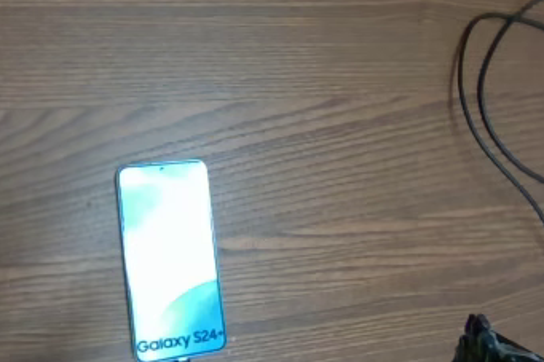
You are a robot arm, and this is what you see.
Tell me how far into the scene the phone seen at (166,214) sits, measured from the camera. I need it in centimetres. 42.8
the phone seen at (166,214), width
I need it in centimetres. 7.4
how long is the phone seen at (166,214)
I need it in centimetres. 15.8
